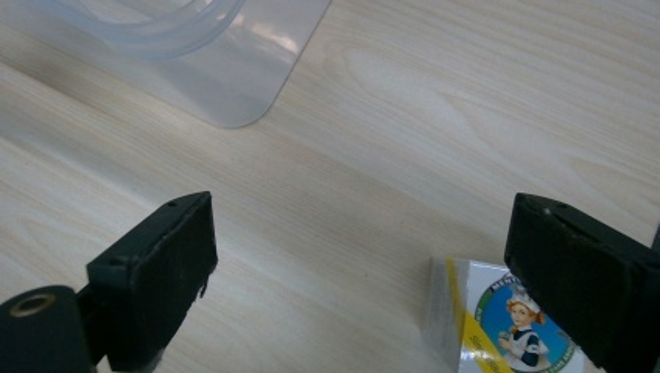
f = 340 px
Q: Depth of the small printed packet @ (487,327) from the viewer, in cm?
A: approximately 12.9 centimeters
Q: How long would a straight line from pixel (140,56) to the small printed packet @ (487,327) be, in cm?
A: approximately 25.5 centimeters
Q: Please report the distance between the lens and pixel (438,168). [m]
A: approximately 0.206 meters
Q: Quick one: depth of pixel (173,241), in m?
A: approximately 0.073 meters
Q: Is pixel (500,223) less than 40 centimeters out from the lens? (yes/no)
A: yes
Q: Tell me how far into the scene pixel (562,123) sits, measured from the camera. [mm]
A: approximately 209 millimeters
